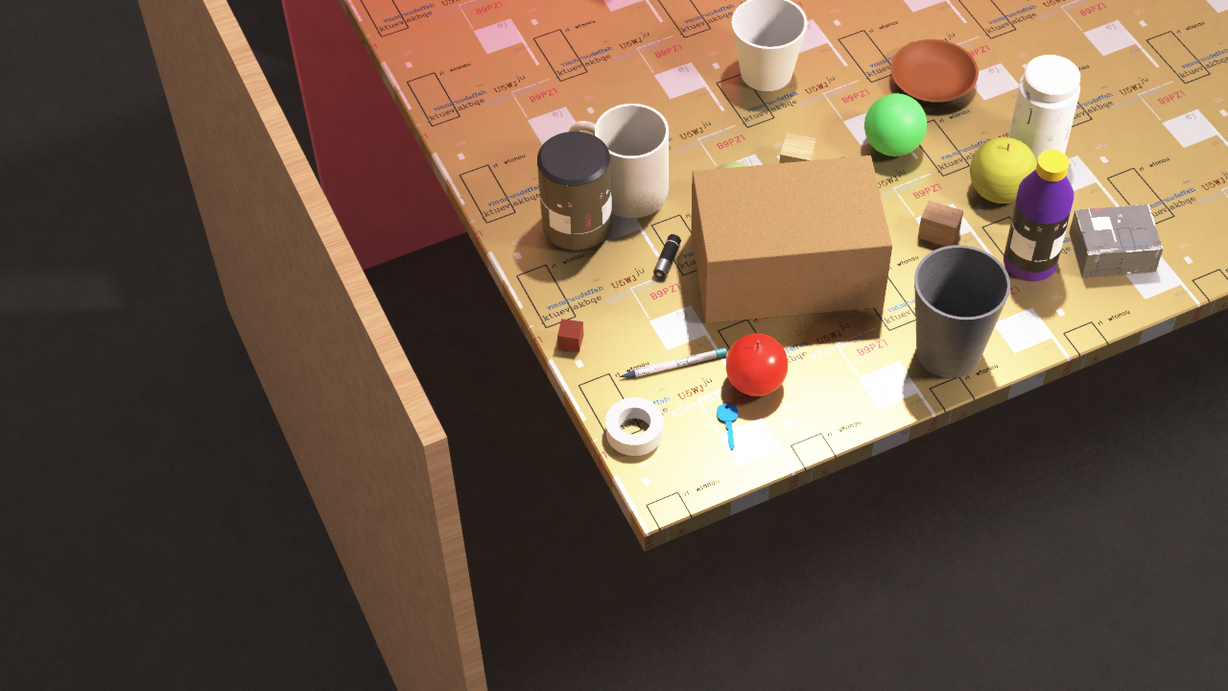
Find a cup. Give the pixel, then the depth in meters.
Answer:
[767, 41], 2.199 meters

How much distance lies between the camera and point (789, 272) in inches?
76.17

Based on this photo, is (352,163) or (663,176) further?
(352,163)

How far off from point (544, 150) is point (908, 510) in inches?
42.71

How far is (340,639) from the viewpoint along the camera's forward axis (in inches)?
107.87

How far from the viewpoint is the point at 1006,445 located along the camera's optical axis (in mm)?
2910

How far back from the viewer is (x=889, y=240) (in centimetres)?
192.1

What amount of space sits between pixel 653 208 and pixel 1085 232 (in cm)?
44.6

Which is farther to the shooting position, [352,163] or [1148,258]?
[352,163]

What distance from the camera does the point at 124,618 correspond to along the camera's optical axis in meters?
2.767

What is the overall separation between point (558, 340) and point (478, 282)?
117.0cm

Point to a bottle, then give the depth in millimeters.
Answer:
[1040,219], 1935 millimeters

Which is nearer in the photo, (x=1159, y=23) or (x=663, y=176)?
(x=663, y=176)

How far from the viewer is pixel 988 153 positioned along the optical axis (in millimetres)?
2039

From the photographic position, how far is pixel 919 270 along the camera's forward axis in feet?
6.176

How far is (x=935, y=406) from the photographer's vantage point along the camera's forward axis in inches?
75.67

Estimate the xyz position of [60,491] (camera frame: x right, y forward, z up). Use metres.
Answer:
(-0.817, 2.897, -0.216)

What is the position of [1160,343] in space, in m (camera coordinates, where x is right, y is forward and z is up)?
(0.841, 3.016, 0.004)

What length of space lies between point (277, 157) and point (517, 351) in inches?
50.80
